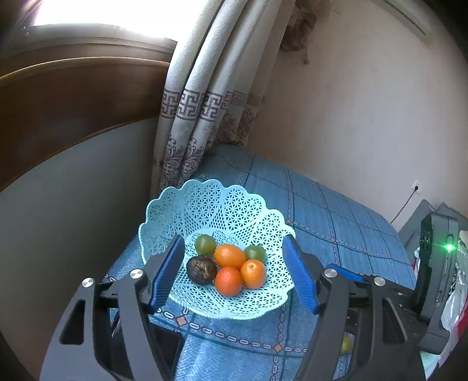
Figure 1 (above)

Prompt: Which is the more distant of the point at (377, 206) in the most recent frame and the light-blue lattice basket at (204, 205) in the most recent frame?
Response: The point at (377, 206) in the most recent frame is deeper.

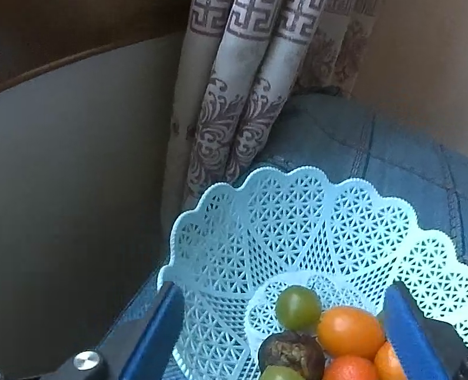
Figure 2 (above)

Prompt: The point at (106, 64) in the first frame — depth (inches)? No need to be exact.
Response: 6in from the camera.

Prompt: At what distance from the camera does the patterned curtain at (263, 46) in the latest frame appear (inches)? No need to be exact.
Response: It's roughly 10in from the lens.

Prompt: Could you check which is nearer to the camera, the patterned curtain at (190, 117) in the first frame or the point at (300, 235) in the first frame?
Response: Going with the patterned curtain at (190, 117) in the first frame.

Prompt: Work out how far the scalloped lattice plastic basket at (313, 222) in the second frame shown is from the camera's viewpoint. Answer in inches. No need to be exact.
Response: It's roughly 11in from the lens.

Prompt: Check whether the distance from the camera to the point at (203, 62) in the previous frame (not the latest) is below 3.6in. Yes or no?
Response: no

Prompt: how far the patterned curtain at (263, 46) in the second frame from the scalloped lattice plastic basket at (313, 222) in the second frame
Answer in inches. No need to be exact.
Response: About 6in, straight-line.

